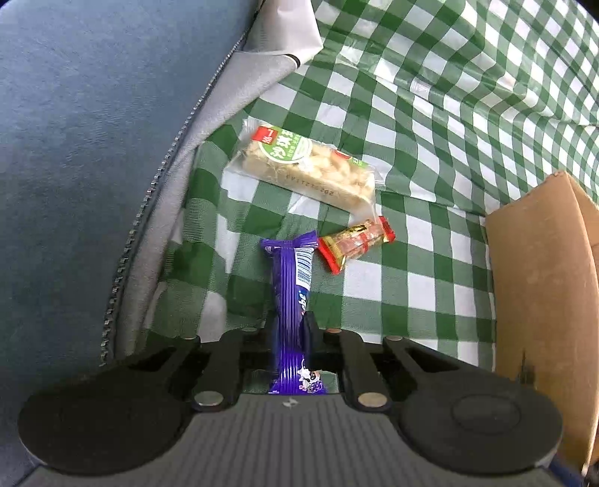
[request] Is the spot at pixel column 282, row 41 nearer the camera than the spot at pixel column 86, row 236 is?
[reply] Nope
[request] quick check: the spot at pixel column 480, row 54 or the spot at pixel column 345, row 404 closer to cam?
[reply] The spot at pixel column 345, row 404
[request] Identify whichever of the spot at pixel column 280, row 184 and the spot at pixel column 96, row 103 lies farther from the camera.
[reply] The spot at pixel column 280, row 184
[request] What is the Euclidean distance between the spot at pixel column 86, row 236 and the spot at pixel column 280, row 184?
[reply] 15.3 cm
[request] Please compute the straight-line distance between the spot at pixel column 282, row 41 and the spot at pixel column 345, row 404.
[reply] 30.6 cm
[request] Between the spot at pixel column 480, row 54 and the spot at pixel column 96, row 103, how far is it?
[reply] 46.7 cm
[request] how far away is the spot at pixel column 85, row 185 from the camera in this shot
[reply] 8.6 cm
